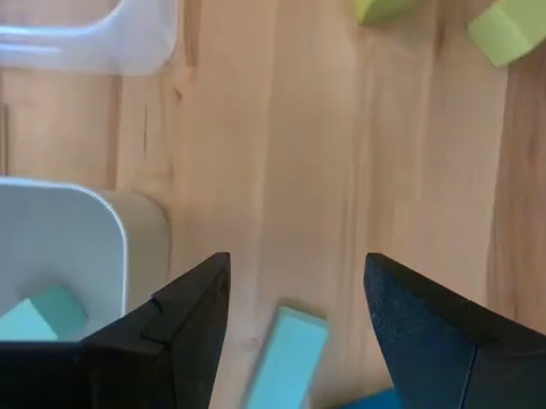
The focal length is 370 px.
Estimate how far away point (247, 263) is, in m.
0.211
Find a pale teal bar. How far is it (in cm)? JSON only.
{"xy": [288, 356], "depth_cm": 20.6}
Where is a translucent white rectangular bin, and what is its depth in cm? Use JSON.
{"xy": [27, 243], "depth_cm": 21.4}
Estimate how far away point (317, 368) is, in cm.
21.5
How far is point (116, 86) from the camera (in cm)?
20.9
